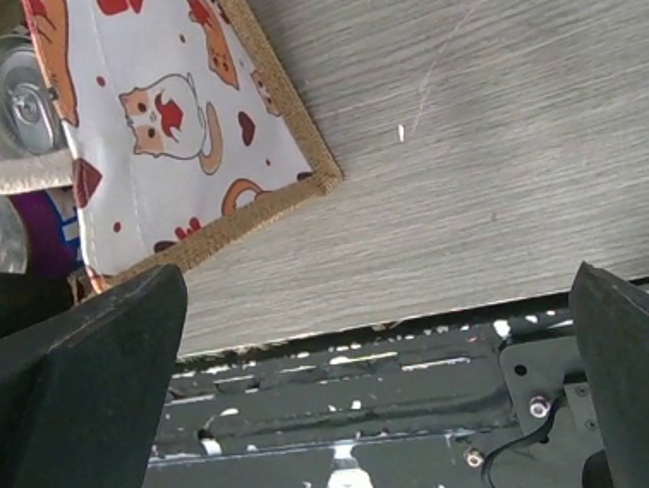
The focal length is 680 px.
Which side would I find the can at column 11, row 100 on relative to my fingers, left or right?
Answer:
left
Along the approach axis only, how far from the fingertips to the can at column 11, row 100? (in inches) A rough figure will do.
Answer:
~4 inches
